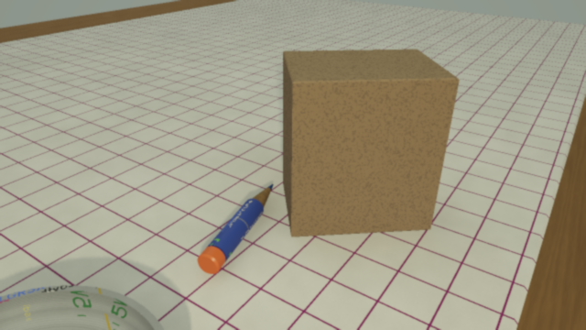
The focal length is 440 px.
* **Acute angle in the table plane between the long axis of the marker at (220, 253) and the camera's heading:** 20 deg
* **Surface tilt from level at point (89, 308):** 60 deg
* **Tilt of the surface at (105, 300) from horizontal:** 80 deg
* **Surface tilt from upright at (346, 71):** 90 deg
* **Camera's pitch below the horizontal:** 28 deg
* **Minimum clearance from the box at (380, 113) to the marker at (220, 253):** 7 mm
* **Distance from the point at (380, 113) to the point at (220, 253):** 112 mm
